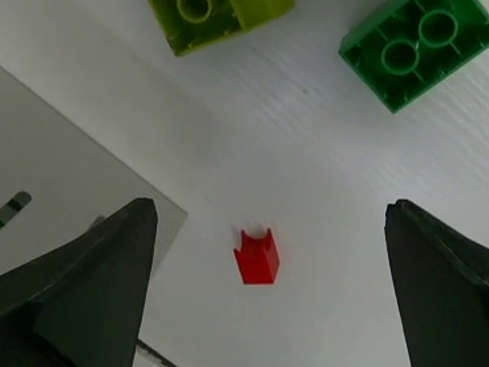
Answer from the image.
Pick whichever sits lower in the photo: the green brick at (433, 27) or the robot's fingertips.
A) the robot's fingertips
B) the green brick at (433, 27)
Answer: A) the robot's fingertips
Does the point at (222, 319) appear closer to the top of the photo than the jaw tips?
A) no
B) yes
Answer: A) no
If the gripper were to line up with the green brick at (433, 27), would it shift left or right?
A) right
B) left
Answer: A) right
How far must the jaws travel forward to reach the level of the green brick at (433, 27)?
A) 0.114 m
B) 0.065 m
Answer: B) 0.065 m
